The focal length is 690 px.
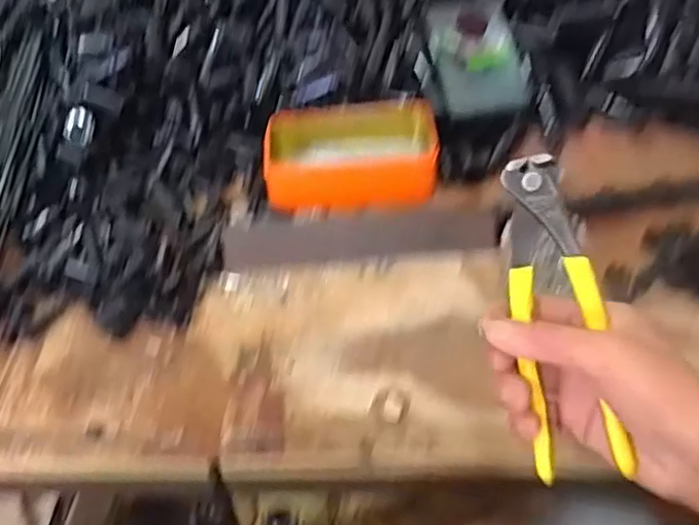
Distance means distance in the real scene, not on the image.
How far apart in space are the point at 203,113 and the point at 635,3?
1.406ft

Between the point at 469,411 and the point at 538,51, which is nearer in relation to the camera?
the point at 469,411

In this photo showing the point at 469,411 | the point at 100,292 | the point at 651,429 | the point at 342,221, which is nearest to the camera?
the point at 651,429

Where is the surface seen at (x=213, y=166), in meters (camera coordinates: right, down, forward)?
(-0.124, -0.087, 0.628)

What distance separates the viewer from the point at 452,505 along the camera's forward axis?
1.168m

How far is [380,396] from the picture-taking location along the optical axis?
0.476 m

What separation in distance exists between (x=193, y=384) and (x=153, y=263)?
4.21 inches

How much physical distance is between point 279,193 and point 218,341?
0.491 feet

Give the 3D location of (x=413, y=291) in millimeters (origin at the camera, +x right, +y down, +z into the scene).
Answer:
(49, 23, 538)

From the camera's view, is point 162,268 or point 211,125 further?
point 211,125

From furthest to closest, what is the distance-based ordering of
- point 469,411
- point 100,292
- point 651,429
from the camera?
point 100,292, point 469,411, point 651,429

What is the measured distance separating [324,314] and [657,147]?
0.341 metres

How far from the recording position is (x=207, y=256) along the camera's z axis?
0.564m

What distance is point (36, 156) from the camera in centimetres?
60.8

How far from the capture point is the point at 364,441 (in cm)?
45.6

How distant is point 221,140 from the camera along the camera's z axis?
0.638m

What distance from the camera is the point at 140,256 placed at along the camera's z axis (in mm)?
541

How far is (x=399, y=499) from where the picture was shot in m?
1.140

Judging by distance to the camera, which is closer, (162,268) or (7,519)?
(162,268)

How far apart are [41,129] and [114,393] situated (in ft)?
0.931

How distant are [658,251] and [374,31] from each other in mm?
352

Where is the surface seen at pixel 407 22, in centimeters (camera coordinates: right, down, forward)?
(5.8, -24.4, 71.2)

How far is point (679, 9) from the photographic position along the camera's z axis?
67.0 cm
